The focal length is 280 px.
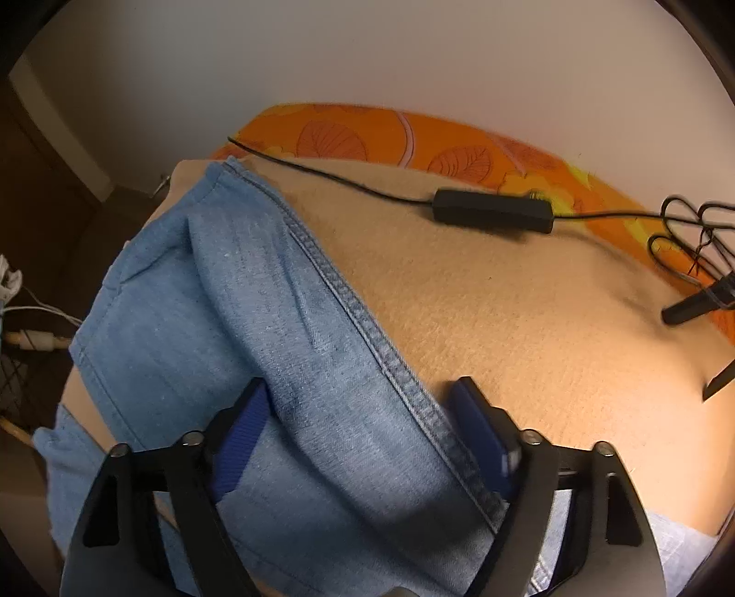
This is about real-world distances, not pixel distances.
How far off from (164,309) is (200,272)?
0.142 ft

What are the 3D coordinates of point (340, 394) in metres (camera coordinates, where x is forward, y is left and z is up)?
(0.106, 0.008, -0.034)

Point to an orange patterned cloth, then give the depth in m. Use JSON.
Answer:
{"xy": [414, 138], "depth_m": 0.194}

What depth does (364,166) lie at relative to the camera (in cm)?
18.5

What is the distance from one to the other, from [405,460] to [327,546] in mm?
53

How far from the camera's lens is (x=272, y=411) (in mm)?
112

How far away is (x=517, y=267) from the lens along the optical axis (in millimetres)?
139

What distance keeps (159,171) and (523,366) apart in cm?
87.2

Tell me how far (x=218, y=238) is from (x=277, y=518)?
142 mm

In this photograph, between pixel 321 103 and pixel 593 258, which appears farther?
pixel 321 103

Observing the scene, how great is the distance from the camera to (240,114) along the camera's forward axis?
310 millimetres

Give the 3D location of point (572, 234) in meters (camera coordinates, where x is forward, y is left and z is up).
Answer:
(0.141, -0.134, 0.046)

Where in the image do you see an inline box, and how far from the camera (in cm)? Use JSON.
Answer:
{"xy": [492, 211], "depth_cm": 13.3}

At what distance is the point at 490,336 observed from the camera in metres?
0.127

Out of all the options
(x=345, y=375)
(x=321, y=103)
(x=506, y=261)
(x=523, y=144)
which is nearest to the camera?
(x=345, y=375)

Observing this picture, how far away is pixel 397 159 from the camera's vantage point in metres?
0.185

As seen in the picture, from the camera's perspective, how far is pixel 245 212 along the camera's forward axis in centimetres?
15.1

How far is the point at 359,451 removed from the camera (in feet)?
0.321

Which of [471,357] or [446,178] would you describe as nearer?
[471,357]
